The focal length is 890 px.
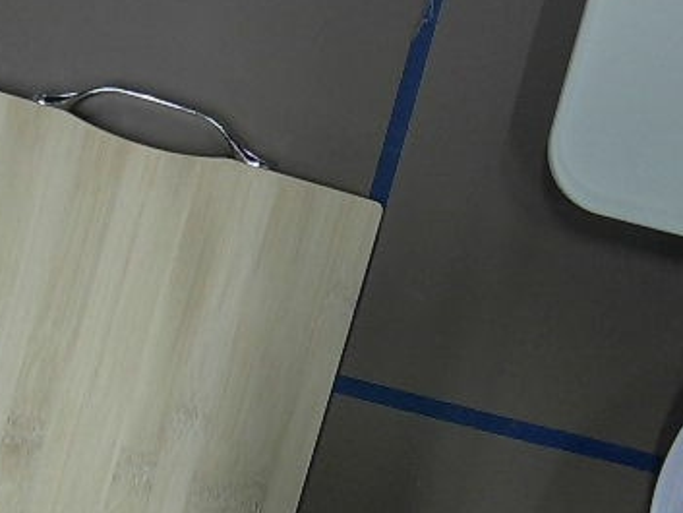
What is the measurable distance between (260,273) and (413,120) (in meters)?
0.11

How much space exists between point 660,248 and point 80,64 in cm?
30.7

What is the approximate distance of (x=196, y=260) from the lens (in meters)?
0.44

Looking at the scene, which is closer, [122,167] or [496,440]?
[122,167]

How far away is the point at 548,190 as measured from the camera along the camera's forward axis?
1.523 feet

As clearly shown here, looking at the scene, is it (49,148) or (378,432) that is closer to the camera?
(49,148)

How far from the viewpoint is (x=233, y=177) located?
0.44 meters

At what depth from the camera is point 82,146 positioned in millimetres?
428

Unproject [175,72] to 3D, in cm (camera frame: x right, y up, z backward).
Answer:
(-8.1, 8.9, -43.9)

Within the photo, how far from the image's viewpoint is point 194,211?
437 mm

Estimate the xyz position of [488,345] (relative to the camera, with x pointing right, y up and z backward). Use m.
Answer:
(0.076, -0.046, -0.464)

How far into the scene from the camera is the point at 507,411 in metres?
0.47

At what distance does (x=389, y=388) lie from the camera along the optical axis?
45.9cm

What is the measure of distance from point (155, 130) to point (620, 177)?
23.4 centimetres

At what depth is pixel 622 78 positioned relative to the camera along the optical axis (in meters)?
0.46

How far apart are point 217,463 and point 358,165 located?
0.544 ft

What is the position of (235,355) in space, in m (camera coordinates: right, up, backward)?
(-0.053, -0.049, -0.442)

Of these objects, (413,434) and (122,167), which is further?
(413,434)

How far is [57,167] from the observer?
42.7 centimetres

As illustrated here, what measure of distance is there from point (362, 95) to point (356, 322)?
0.370ft

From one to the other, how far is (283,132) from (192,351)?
0.12 m
